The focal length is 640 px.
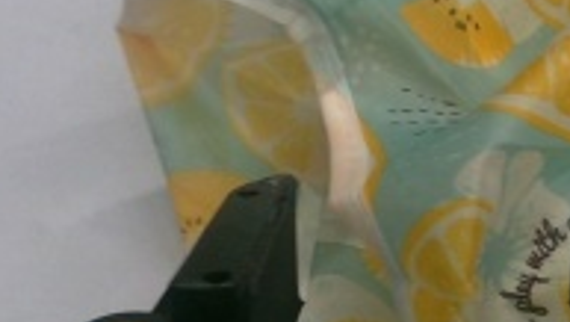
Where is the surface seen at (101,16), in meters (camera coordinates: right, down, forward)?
(-0.060, -0.048, 0.225)

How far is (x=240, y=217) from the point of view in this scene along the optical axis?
0.298 ft

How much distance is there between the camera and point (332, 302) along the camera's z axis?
0.433 ft

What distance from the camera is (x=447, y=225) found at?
0.105m

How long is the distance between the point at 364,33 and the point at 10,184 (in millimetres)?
103

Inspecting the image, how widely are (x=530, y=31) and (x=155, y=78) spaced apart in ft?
0.317

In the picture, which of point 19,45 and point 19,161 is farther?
point 19,45

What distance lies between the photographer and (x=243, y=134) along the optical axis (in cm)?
15.7

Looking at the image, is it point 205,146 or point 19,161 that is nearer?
point 205,146

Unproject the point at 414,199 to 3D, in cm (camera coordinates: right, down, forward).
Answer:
(2.3, 0.7, 10.8)

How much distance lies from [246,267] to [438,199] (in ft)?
0.147

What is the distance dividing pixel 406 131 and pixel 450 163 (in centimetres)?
2.5

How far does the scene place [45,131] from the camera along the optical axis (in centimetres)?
19.3

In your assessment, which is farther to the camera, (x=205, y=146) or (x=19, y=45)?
(x=19, y=45)

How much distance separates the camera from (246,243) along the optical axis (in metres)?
0.083

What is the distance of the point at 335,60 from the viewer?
14.7 cm

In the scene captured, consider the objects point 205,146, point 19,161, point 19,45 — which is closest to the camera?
point 205,146

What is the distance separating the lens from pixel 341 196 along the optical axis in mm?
117

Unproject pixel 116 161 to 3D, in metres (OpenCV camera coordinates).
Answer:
(-0.046, 0.000, 0.186)

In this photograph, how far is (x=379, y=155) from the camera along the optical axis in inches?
4.75

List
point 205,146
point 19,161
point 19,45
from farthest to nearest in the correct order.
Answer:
point 19,45 → point 19,161 → point 205,146

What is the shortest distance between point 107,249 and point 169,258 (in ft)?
0.052

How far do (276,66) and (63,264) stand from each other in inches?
2.84
